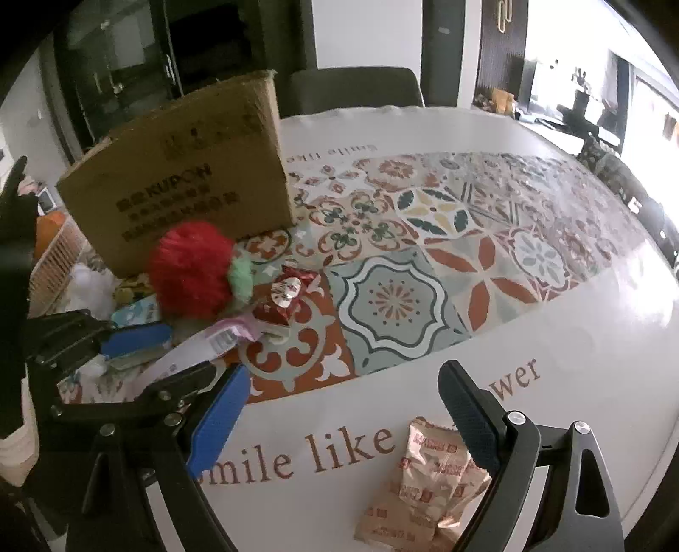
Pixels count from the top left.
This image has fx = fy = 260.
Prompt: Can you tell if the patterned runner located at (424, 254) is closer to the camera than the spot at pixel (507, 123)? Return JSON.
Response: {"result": true}

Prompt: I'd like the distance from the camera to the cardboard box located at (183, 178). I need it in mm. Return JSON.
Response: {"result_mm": 173}

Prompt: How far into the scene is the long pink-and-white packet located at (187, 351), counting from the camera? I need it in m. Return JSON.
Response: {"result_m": 0.16}

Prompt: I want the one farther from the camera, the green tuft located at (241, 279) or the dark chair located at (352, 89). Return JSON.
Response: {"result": "dark chair"}

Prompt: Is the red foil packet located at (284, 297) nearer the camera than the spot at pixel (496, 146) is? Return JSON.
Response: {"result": true}

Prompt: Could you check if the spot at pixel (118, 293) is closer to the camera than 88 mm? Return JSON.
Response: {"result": false}

